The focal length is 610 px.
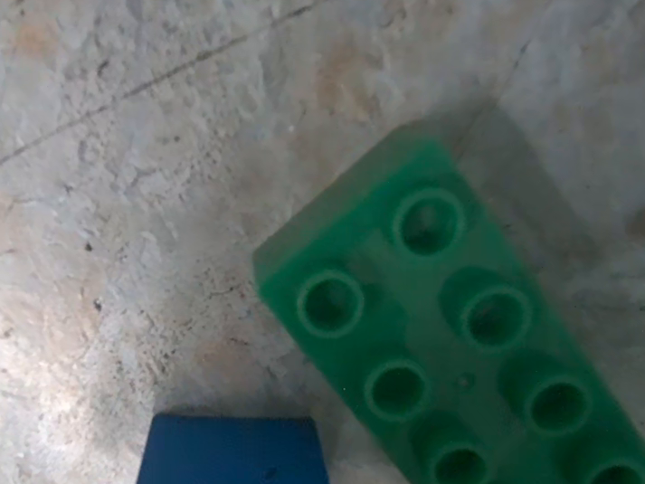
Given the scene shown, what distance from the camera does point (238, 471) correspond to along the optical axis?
0.098 m

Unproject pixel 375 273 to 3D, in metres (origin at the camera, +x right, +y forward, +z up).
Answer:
(0.007, 0.094, -0.005)

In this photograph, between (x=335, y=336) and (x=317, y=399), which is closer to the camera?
(x=335, y=336)

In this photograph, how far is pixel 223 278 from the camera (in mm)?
110

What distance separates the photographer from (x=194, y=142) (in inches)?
4.12

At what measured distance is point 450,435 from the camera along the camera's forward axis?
0.097m

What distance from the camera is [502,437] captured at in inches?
4.03

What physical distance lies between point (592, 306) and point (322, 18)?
6.6 cm

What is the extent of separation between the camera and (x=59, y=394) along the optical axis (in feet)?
0.360

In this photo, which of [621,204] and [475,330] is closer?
[475,330]

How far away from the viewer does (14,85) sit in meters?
0.098

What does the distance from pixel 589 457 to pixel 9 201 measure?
0.334ft

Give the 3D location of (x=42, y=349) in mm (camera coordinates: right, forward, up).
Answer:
(-53, 107, -19)

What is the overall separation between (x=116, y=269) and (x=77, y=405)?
0.091 feet

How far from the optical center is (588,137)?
4.51 inches

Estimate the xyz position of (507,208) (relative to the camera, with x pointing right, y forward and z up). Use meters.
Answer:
(0.029, 0.115, 0.004)

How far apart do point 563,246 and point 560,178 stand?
11mm

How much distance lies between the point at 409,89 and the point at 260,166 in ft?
0.084

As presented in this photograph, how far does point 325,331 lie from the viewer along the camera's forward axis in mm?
89

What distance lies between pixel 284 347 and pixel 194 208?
0.030 m

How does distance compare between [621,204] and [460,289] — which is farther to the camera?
[621,204]
